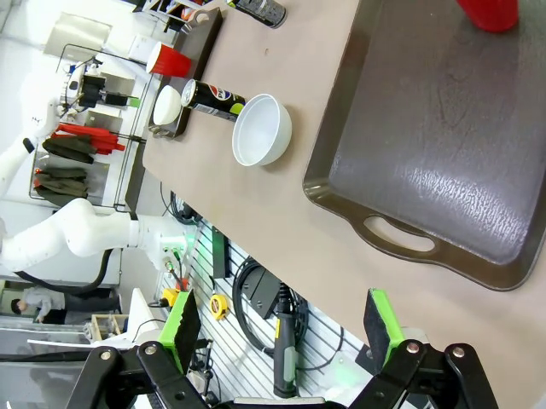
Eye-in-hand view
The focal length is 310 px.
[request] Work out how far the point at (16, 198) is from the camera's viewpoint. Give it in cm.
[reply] 310.5 cm
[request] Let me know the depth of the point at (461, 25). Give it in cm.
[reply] 26.2 cm
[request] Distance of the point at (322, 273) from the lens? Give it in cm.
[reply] 39.0 cm
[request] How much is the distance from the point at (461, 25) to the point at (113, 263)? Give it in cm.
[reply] 465.7 cm
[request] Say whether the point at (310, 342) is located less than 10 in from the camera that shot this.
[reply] Nope
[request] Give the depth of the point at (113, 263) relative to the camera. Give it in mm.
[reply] 4044 mm
